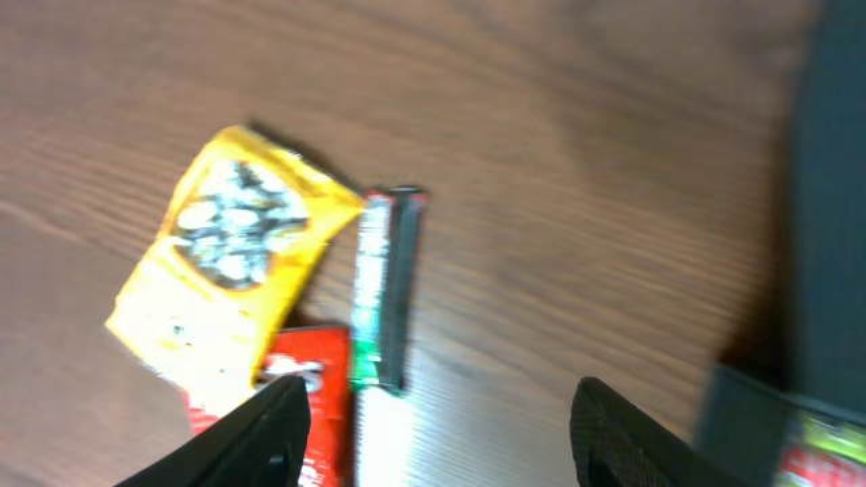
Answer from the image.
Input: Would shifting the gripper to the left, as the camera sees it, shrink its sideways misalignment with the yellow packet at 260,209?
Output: yes
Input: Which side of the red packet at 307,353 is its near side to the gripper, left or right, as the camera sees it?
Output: right
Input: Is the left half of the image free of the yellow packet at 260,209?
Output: no
